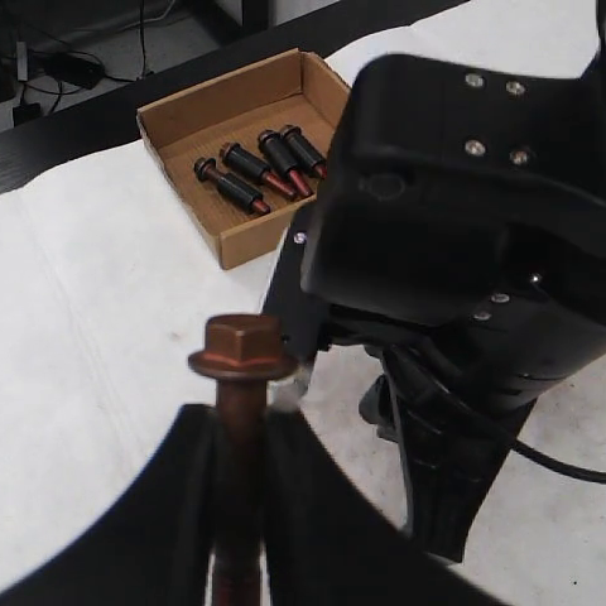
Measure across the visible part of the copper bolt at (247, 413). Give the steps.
Real size ≈ 4.3 cm
Edges: (238, 314), (261, 553)
Size in the image = √((261 − 238)² + (553 − 314)²) = 240 px
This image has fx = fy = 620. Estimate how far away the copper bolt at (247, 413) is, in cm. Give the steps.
Distance from the camera = focal length × real size / size in the image = 620 × 4.3 / 240 = 11.1 cm
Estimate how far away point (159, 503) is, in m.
0.081
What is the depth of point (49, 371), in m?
0.408
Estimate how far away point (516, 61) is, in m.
0.561
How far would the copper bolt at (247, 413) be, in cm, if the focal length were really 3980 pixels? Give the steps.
Distance from the camera = focal length × real size / size in the image = 3980 × 4.3 / 240 = 71.3 cm
